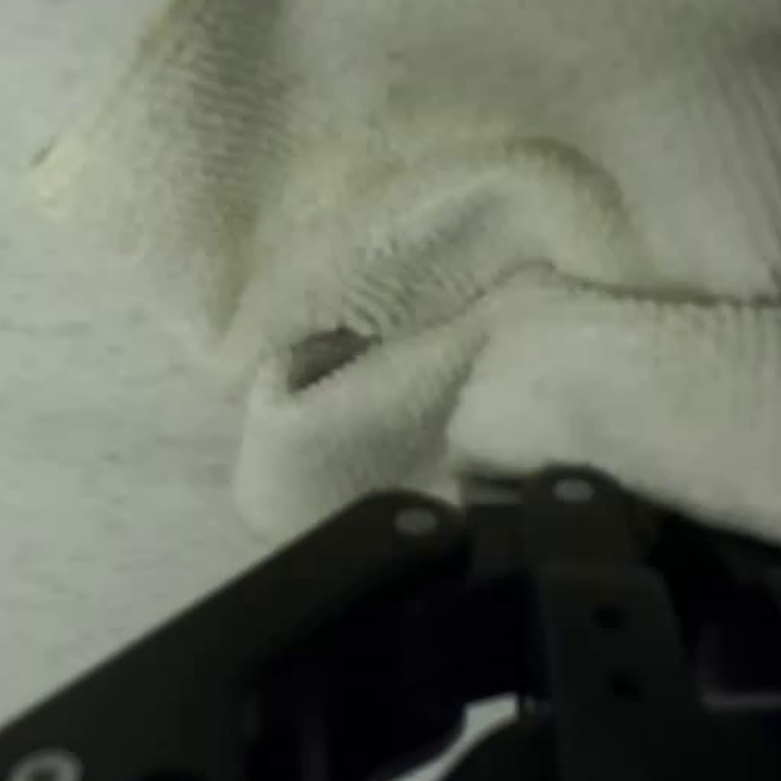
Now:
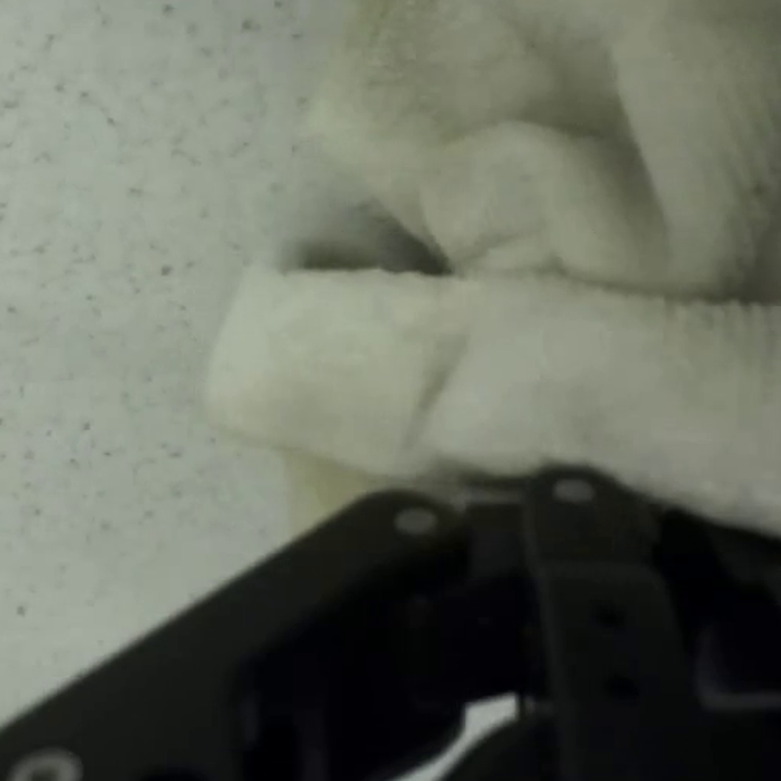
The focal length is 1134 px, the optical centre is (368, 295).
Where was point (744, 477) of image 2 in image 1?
moved
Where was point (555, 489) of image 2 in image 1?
on the gripper
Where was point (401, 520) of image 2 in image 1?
on the gripper
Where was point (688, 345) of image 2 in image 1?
moved
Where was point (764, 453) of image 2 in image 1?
moved
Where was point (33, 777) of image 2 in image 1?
on the gripper
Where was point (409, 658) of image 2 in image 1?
on the gripper
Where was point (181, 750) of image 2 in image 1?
on the gripper
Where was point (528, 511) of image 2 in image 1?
on the gripper
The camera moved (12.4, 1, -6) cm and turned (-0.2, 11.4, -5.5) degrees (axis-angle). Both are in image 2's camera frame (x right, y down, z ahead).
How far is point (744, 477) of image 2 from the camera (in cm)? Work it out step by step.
Match in image 1: it moved, so can't triangulate
Estimated depth ≈ 12.4 cm
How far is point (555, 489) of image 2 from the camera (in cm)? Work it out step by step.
Match in image 1: it moves with the camera, so can't triangulate
Estimated depth ≈ 12.9 cm
